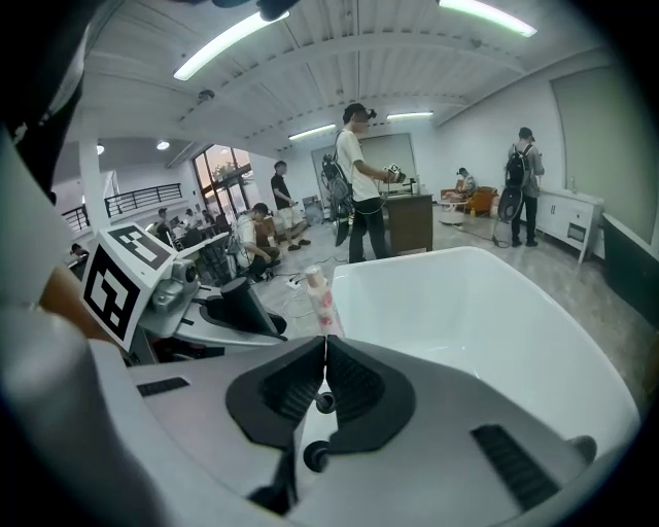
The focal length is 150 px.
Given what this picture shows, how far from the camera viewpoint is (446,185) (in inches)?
163.98

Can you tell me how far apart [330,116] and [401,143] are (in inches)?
103.67

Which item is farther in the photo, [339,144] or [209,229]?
[209,229]

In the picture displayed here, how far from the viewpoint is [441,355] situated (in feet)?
2.158

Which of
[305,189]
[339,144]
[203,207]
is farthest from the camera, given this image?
[203,207]

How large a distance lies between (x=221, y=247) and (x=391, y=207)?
270.1 centimetres

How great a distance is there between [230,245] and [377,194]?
2.010 meters

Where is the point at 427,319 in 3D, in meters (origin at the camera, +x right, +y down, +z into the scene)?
(0.517, 0.300, 0.705)

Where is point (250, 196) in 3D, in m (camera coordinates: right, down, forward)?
(-3.229, -2.747, 5.804)

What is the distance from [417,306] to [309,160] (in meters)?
5.724

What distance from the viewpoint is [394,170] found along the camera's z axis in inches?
48.01

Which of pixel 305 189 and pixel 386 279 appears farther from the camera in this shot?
pixel 305 189

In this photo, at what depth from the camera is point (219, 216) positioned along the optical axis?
4126mm

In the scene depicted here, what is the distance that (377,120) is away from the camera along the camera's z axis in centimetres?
367.3

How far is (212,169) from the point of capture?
18.082 feet

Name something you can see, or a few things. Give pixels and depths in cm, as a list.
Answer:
- pink bottle (320, 299): 28.2 cm

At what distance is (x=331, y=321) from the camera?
29.9 cm

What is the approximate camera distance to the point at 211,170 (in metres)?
5.539
